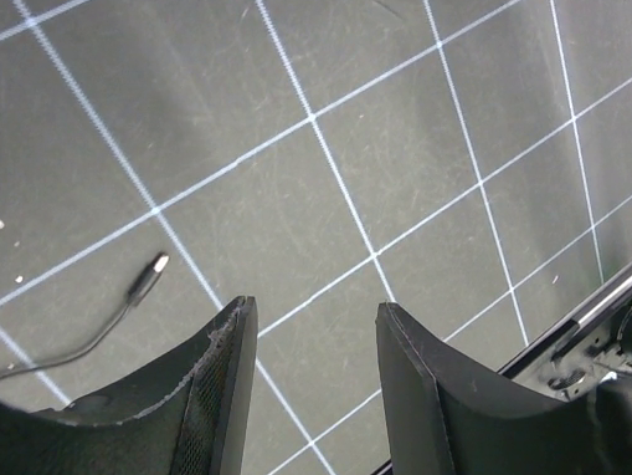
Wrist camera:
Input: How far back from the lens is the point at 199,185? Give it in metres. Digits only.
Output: 0.287
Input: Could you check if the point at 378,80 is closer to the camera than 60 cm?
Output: Yes
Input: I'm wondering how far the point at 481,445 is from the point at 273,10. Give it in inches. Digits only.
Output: 10.8
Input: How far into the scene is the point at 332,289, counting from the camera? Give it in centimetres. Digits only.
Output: 34.4
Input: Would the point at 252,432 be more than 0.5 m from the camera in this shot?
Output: No
